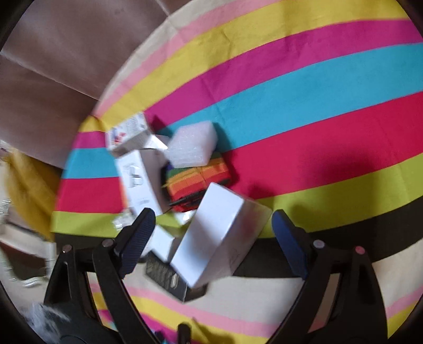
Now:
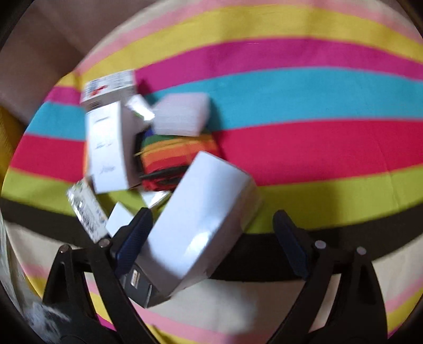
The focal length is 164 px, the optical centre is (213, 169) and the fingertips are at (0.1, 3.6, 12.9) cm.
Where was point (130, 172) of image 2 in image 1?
[161, 201]
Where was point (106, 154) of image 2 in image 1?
[140, 191]
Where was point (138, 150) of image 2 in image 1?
[164, 182]
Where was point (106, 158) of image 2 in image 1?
[141, 194]
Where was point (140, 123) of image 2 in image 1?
[161, 158]
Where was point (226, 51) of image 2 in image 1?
[217, 76]
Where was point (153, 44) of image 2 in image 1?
[154, 83]
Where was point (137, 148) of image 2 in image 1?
[163, 181]
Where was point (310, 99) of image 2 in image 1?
[306, 101]
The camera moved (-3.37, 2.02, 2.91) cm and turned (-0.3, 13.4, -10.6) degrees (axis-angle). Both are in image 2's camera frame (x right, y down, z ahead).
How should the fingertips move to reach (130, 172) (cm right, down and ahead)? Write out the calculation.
Match in image 1: (161, 201)
Lens distortion: too large to triangulate
Depth ≈ 14.0 cm
Right of the camera ≈ -7.8 cm
Down from the camera ≈ 0.3 cm
Offset = (right, down, depth) − fingertips = (-7.8, 0.3, 14.0) − (0.1, 3.6, 12.9) = (-7.9, -3.3, 1.1) cm
Is that point where the fingertips would close? no
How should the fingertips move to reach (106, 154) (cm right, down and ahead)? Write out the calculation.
Match in image 1: (140, 191)
Lens distortion: too large to triangulate
Depth ≈ 13.6 cm
Right of the camera ≈ -10.4 cm
Down from the camera ≈ -1.4 cm
Offset = (right, down, depth) − fingertips = (-10.4, -1.4, 13.6) − (0.1, 3.6, 12.9) = (-10.5, -5.0, 0.7) cm
Is that point where the fingertips would close? no
